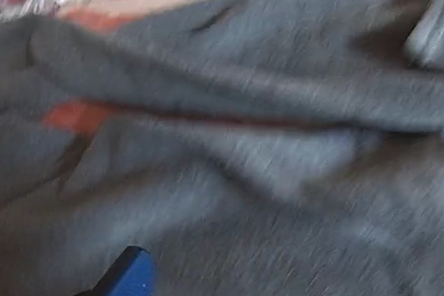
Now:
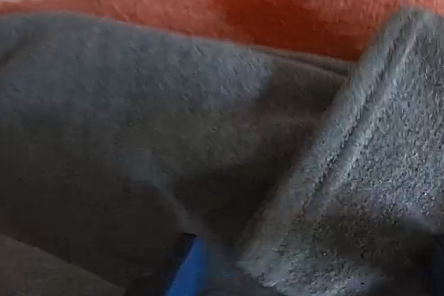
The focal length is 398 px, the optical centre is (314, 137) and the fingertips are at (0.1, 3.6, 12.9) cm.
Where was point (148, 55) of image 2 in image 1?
out of view
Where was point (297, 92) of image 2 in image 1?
out of view
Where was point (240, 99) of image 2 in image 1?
[387, 2]
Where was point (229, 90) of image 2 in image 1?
out of view
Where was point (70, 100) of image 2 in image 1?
[281, 24]
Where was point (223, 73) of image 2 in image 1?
out of view
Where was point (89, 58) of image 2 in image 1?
[288, 0]
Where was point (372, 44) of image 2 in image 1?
out of view
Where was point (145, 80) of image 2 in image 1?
[329, 4]
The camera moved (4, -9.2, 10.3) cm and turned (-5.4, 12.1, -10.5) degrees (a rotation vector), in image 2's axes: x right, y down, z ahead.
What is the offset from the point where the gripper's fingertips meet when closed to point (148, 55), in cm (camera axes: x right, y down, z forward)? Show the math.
Same point in image 1: out of view, so can't triangulate
Estimated depth ~ 14.4 cm
Right of the camera ~ -6.5 cm
Down from the camera ~ -3.2 cm
From the fingertips = (right, down, depth) - fingertips = (-6.5, -3.2, 14.4) - (0.1, 3.6, 12.9) = (-6.6, -6.8, 1.5) cm
Is that point where the fingertips would close? no
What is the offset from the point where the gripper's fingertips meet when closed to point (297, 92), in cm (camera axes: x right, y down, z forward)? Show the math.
Same point in image 1: out of view, so can't triangulate
Estimated depth ~ 14.1 cm
Right of the camera = (x - centre x) * depth / focal length = (297 - 314) * 14.1 / 398 = -0.6 cm
Down from the camera = (y - centre y) * depth / focal length = (92 - 137) * 14.1 / 398 = -1.6 cm
From the fingertips = (right, down, depth) - fingertips = (-0.6, -1.6, 14.1) - (0.1, 3.6, 12.9) = (-0.7, -5.2, 1.2) cm
Is that point where the fingertips would close? no
